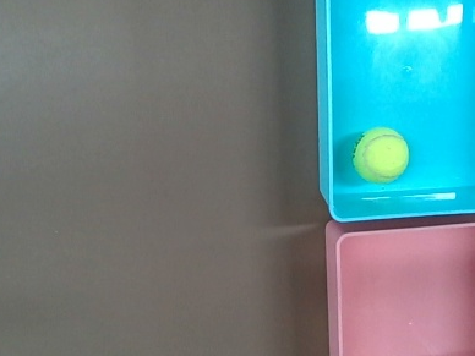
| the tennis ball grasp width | 0.062 m |
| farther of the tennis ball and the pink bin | the pink bin |
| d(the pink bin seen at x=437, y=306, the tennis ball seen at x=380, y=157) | 0.248 m |
